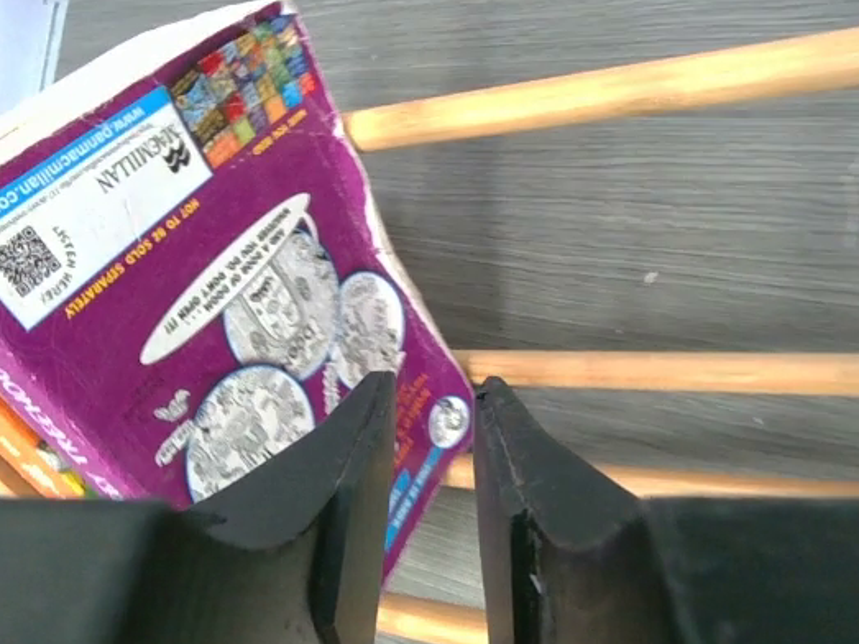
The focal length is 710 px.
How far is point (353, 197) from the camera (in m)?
0.244
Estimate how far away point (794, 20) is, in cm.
30.2
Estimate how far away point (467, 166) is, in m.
0.368
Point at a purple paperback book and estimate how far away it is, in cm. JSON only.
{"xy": [146, 262], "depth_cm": 18.1}
